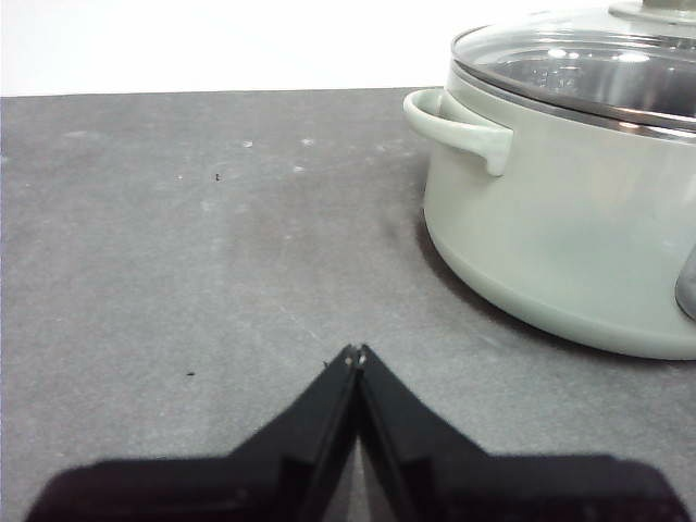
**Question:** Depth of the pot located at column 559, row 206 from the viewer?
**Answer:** About 235 mm.

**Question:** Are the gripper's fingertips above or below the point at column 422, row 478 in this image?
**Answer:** Above.

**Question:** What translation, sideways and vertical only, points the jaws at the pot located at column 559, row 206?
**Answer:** Right by 97 mm / up by 14 mm.

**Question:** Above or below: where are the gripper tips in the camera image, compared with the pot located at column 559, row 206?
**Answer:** Below.

